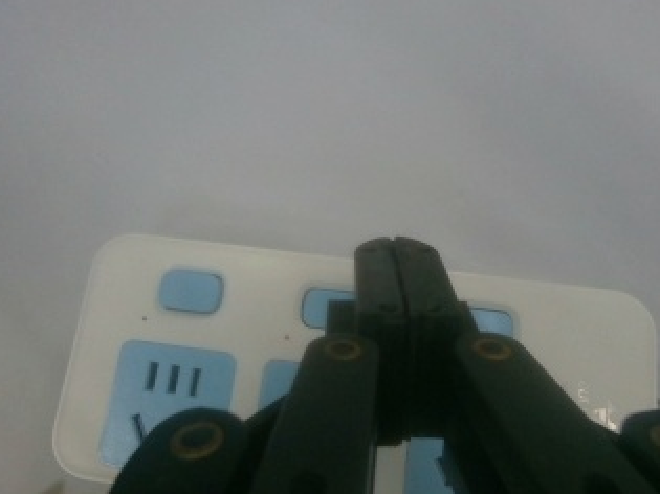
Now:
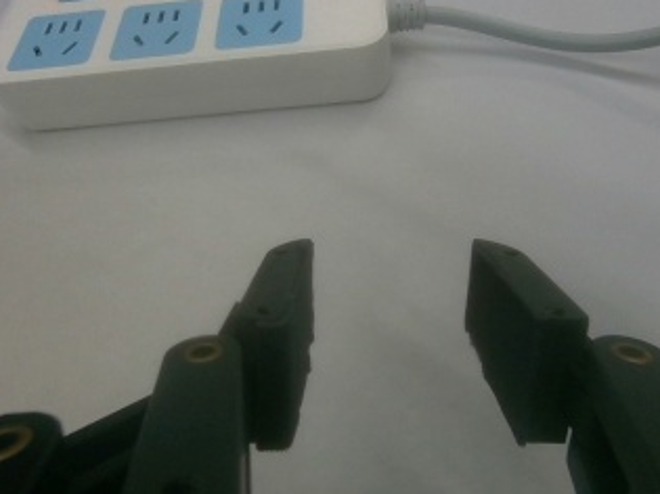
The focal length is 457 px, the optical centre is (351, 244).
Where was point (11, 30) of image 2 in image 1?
[95, 360]
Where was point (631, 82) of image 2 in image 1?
out of view
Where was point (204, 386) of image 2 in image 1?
on the gripper
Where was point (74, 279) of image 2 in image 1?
out of view
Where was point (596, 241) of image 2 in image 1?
out of view
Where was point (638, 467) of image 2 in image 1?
on the gripper
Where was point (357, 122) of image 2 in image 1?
out of view
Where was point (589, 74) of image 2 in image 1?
out of view
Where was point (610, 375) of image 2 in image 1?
on the gripper
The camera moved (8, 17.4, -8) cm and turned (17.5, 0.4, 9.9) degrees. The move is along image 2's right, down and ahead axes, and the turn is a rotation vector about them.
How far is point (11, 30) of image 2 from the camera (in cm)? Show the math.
In image 1: (95, 360)
Lens distortion: small
Corrected for the turn = (95, 360) rotated by (-17.5, -0.4, -9.9) degrees = (91, 580)
Parallax in y = 580 - 30 = 550 px
Pixels from centre = 580 - 244 = 336 px
Depth = (focal length * move down - pixels from centre * move ahead) / parallax = (457 * 17.4 - 336 * (-8)) / 550 = (7951.8 - (-2688)) / 550 = 10639.8 / 550 = 19.3 cm
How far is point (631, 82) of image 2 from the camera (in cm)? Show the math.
In image 1: out of view, so can't triangulate
Depth: about 19.0 cm
